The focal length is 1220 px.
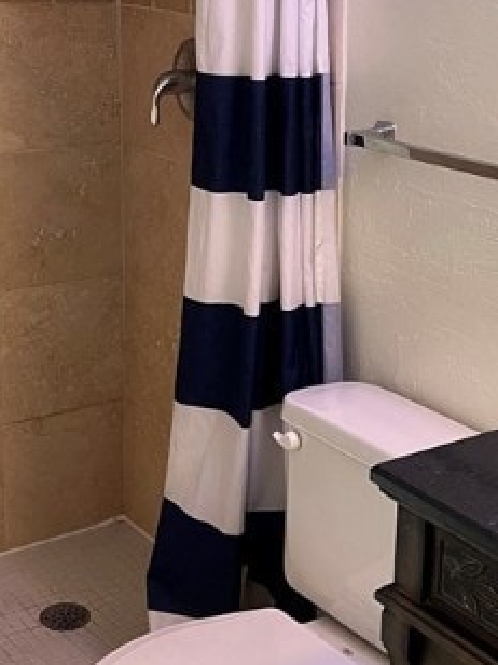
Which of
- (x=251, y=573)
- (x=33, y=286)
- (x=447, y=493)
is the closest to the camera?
(x=447, y=493)

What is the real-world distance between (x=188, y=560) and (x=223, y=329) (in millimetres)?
465

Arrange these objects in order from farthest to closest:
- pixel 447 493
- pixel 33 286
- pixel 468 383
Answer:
1. pixel 33 286
2. pixel 468 383
3. pixel 447 493

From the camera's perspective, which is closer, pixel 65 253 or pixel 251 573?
pixel 251 573

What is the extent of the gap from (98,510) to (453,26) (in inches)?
65.9

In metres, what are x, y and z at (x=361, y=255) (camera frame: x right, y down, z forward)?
(0.20, -0.14, 2.17)

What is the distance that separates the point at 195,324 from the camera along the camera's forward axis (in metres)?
2.23

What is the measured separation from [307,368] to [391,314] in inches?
7.6

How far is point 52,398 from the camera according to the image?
2945 mm

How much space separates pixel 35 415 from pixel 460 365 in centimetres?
127

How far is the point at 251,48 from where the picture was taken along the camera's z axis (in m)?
2.04

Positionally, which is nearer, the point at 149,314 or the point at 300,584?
the point at 300,584

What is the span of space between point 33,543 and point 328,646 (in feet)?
4.02

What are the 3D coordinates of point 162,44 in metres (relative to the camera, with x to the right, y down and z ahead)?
(-0.19, -0.62, 2.61)

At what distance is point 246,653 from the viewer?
194 cm

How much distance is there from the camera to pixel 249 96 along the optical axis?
2.06m

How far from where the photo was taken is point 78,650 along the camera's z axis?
8.66ft

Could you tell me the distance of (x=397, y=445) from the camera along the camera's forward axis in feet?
6.23

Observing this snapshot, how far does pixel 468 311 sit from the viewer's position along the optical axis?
195cm

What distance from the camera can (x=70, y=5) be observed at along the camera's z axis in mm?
2699

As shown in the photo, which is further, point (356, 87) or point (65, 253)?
point (65, 253)

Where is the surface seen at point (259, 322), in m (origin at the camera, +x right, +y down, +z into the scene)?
(0.02, -0.02, 2.18)

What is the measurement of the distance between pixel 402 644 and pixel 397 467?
22 centimetres
